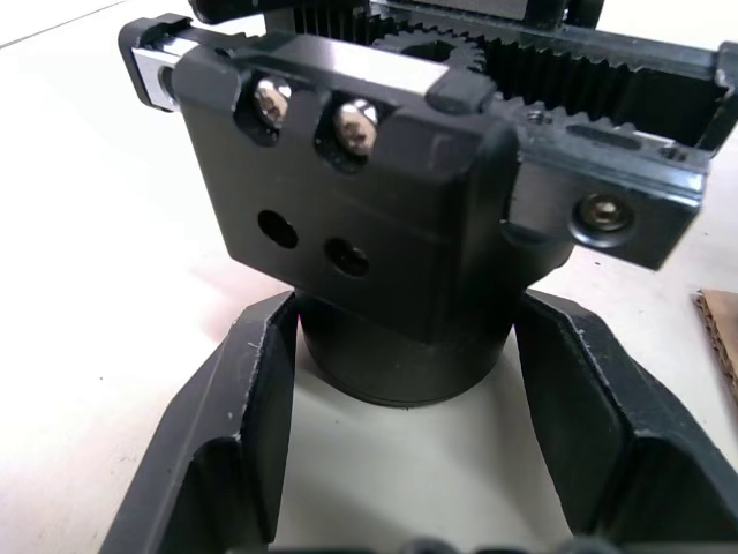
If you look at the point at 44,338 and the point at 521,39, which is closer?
the point at 521,39

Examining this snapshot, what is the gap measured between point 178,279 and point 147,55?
6.4 centimetres

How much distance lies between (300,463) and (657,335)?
87mm

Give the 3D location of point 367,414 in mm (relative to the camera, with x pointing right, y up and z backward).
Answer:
(0, -29, -94)

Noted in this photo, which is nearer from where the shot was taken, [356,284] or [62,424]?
[356,284]

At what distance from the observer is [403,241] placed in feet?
0.173

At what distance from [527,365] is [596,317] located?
1.7 centimetres

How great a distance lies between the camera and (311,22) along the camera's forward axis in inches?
2.77

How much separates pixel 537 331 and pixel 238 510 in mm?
55

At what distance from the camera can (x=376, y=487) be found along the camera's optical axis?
0.275 ft

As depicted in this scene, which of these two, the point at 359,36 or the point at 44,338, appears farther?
the point at 44,338

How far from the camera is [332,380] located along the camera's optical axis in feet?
0.313

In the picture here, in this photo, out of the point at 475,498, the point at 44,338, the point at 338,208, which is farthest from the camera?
the point at 44,338

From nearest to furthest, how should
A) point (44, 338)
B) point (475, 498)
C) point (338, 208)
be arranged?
1. point (338, 208)
2. point (475, 498)
3. point (44, 338)

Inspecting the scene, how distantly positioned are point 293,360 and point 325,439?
0.018m

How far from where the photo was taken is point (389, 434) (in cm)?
9.1

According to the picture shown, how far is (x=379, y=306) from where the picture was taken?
0.061m

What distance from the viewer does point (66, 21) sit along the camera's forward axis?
9.64 inches

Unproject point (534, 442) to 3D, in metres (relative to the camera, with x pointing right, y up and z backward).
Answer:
(0.033, -0.034, -0.091)

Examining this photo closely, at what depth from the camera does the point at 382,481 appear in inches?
3.33

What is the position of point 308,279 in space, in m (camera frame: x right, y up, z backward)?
(-0.008, -0.001, -0.064)

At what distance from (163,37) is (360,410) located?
0.074 m

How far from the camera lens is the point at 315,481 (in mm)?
85
